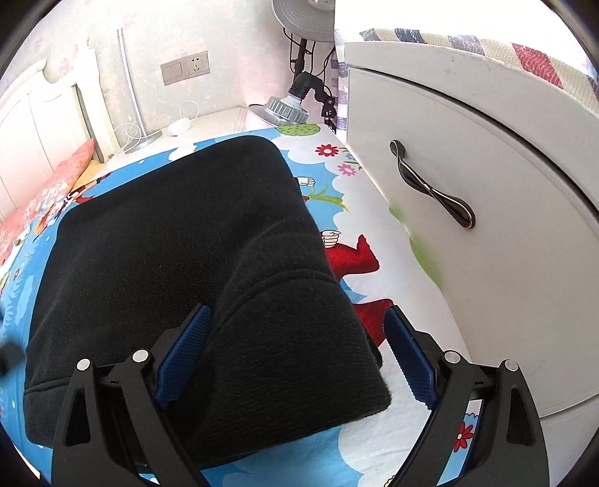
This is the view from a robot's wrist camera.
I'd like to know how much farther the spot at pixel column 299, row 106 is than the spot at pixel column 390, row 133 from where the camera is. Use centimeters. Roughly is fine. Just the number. 27
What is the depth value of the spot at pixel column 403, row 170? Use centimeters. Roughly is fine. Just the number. 17
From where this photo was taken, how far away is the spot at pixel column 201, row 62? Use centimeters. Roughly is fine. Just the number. 52
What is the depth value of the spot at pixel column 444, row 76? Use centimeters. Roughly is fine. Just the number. 10
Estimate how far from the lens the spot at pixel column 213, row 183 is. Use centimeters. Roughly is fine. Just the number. 16
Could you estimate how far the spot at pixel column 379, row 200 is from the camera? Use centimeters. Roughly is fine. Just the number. 24
